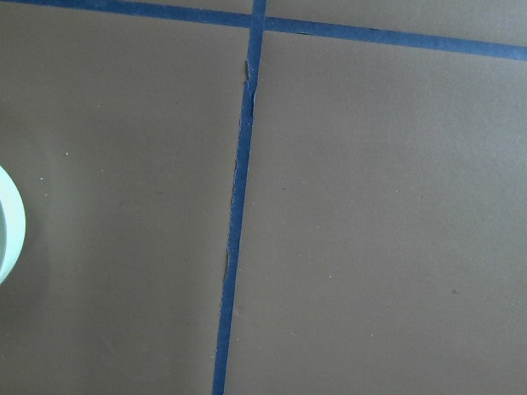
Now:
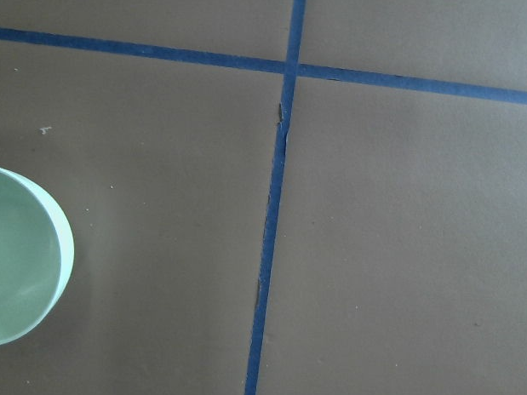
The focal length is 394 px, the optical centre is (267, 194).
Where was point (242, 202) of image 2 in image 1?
[207, 167]
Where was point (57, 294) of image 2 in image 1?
[5, 268]
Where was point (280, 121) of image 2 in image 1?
[247, 79]
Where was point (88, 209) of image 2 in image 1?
[42, 178]
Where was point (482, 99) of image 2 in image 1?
[462, 53]
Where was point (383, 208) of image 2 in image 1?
[358, 171]
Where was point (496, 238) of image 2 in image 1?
[476, 202]
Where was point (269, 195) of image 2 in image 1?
[236, 160]
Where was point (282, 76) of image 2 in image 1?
[248, 30]
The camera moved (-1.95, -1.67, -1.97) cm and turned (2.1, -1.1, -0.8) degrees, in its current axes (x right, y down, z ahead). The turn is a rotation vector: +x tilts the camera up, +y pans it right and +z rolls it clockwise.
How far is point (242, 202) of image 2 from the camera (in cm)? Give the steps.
Same point in image 1: (207, 167)
Lens distortion: small
With the camera's turn undone = (207, 167) rotated by (-2.1, 1.1, 0.8) degrees = (215, 181)
Parallax in x = 215 - 242 = -27 px
Pixels from centre = 215 - 267 = -52 px
Depth = (focal length * move right - pixels from centre * move ahead) / parallax = (394 * (-1.95) - (-52) * (-1.97)) / (-27) = (-768.3 - 102.44) / (-27) = -870.74 / (-27) = 32.2 cm
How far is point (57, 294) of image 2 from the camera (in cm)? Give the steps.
Same point in image 1: (5, 268)
Lens distortion: small
With the camera's turn undone = (5, 268) rotated by (-2.1, 1.1, 0.8) degrees = (13, 278)
Parallax in x = 13 - 57 = -44 px
Pixels from centre = 13 - 267 = -254 px
Depth = (focal length * move right - pixels from centre * move ahead) / parallax = (394 * (-1.95) - (-254) * (-1.97)) / (-44) = (-768.3 - 500.38) / (-44) = -1268.68 / (-44) = 28.8 cm
